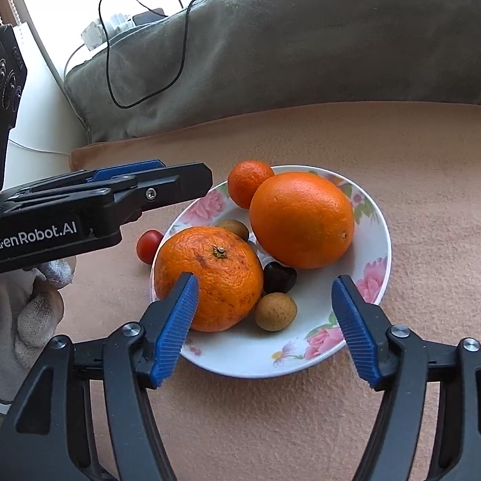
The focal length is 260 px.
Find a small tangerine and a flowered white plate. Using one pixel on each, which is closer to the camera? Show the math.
Small tangerine: at (249, 180), depth ≈ 20.6 cm
Flowered white plate: at (371, 283), depth ≈ 14.5 cm
Depths: 14.5 < 20.6
Closer to the camera: flowered white plate
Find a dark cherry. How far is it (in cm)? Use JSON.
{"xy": [279, 276], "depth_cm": 17.3}
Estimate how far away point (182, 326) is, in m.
0.089
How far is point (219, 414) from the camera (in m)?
0.132
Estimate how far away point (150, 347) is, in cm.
6.7
